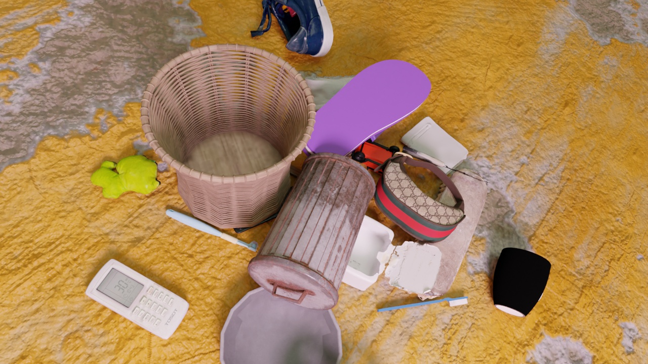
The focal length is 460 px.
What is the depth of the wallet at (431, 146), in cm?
91.0
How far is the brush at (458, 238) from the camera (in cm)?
82.5
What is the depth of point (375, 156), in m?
0.833
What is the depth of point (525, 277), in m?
0.769
